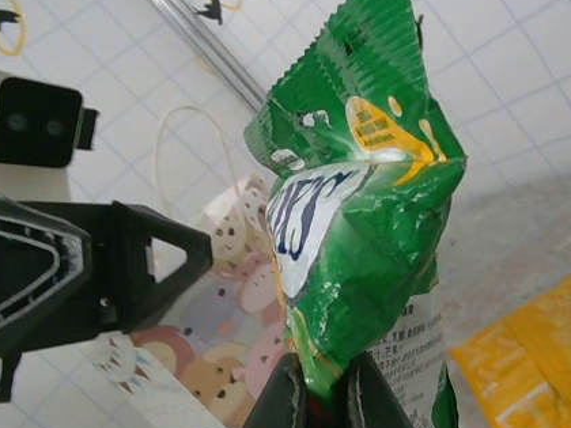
Tell me the distance from the viewpoint to the surface at (72, 22). Tell me briefly.
Around 34 inches.
Depth estimate for the surface at (394, 204), please. Tell me briefly.
Estimated at 3 inches.
quick q: the surface at (382, 182) under 6 inches from the cam?
yes
